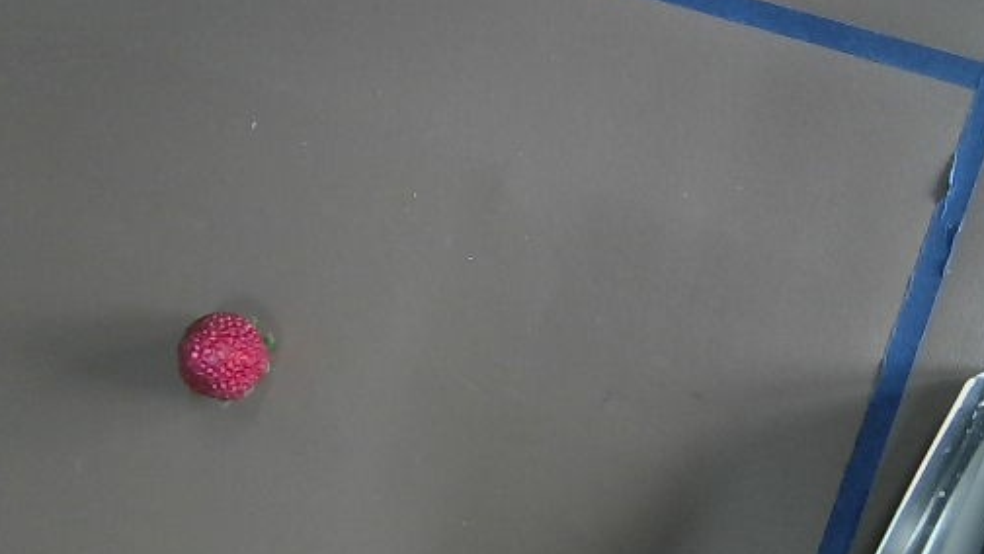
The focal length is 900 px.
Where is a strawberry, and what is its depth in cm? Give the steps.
Position in the image: (225, 357)
Edges: (223, 313), (223, 398)
Apparent size = 398 − 313 = 85 px
Actual size ≈ 3.1 cm
Depth = focal length × actual size ÷ apparent size = 900 × 3.1 ÷ 85 = 32.8 cm
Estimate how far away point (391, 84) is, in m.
0.342
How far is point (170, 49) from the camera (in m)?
0.355
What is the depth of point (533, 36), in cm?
33.6
